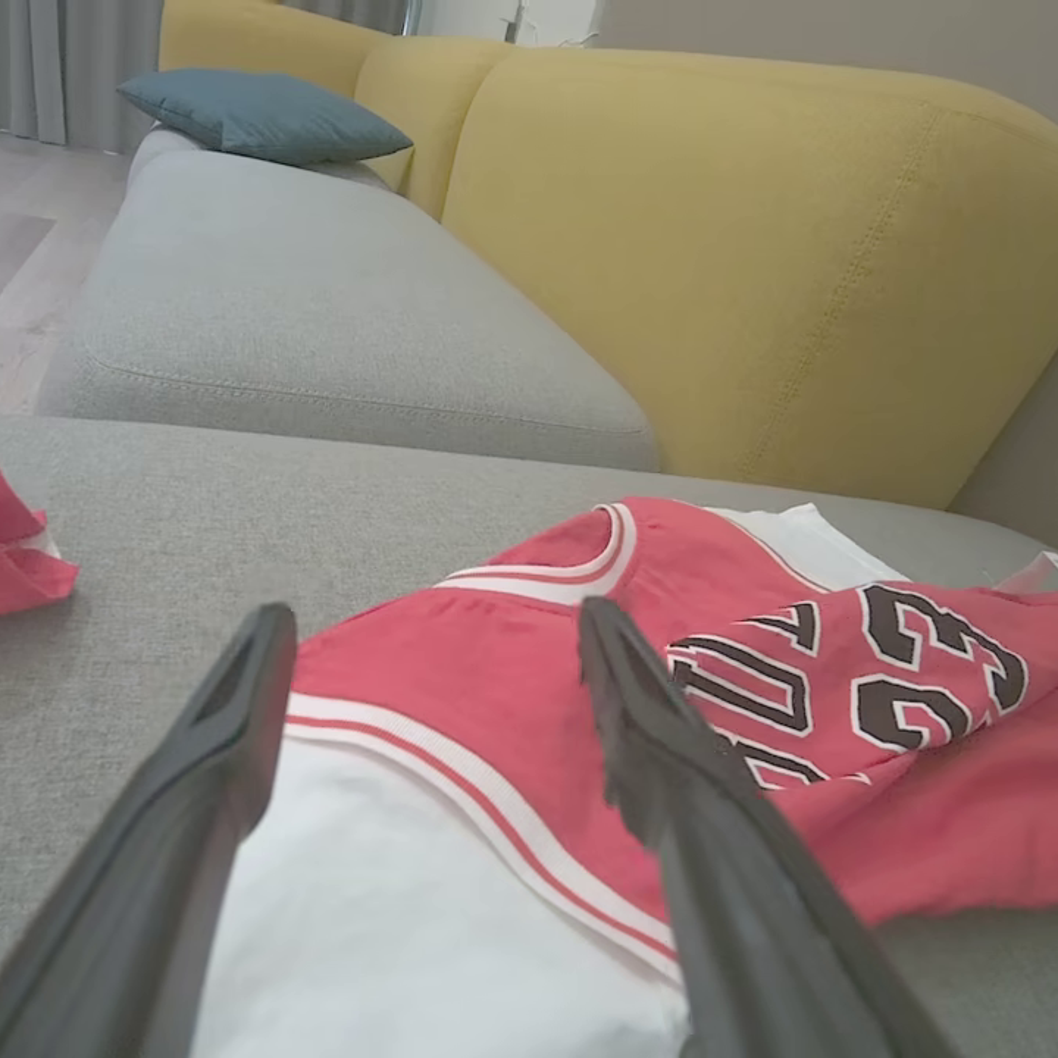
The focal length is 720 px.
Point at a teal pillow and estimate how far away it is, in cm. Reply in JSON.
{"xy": [259, 115], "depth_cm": 142.7}
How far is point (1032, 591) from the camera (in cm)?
38.7
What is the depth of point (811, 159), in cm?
61.4
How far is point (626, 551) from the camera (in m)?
0.321
